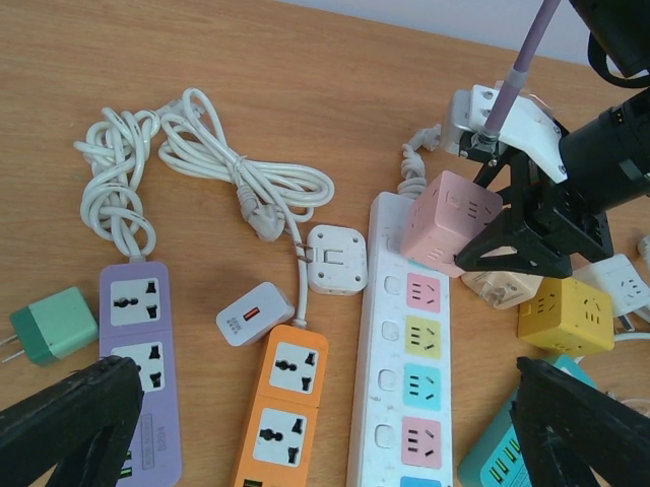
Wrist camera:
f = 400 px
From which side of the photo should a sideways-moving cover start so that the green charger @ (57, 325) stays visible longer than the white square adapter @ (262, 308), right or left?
right

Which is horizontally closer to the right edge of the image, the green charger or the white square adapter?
the white square adapter

